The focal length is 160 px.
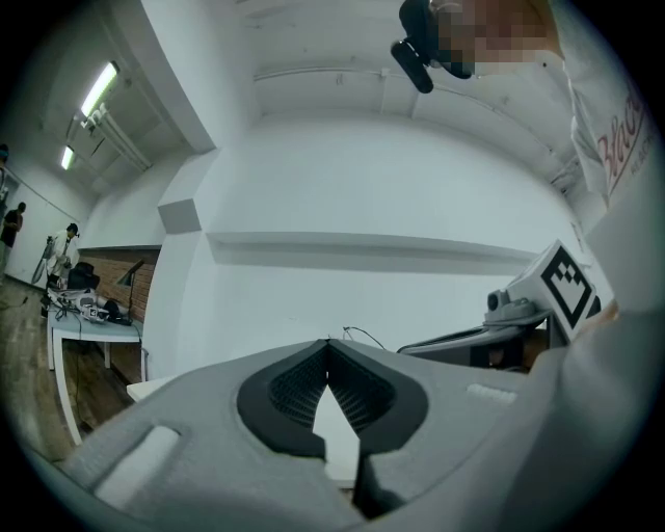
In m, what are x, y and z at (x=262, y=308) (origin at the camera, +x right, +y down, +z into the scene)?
(-0.400, 0.251, 0.835)

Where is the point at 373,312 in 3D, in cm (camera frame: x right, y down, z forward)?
(22.2, 26.0, 81.2)

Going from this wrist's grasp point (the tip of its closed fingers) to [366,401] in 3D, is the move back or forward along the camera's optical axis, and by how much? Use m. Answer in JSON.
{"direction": "back", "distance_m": 0.046}

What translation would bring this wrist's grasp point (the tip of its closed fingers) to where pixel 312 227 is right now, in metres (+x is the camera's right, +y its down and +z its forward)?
(-0.113, -0.247, 0.688)

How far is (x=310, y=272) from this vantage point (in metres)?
0.89

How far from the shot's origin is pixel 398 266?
0.89m

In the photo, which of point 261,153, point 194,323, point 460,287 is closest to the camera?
point 194,323

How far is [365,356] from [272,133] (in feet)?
5.76

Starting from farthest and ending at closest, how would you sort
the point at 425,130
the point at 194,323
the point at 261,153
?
the point at 425,130, the point at 261,153, the point at 194,323

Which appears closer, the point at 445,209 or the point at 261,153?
the point at 445,209

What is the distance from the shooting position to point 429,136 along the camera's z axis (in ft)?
3.63

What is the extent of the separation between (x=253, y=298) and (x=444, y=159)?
1.76m

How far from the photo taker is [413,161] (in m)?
0.96

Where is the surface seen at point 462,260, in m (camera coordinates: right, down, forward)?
(0.887, -0.027, 0.886)

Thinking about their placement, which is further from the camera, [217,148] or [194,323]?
[217,148]

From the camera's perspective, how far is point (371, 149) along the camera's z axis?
3.321ft

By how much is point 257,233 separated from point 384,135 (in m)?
1.31

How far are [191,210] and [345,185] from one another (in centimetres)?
95.2

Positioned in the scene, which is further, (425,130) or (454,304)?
(425,130)

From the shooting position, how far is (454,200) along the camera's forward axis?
2.778 feet

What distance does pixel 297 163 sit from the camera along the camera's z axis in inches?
38.33

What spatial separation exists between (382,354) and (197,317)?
1.12 meters

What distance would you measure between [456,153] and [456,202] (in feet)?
2.33

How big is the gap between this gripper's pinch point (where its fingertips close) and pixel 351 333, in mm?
745

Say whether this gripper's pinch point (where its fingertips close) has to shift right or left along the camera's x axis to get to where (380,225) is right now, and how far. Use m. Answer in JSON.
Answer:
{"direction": "right", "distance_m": 0.245}

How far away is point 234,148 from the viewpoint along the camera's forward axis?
1050mm

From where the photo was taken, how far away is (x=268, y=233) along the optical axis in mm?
816
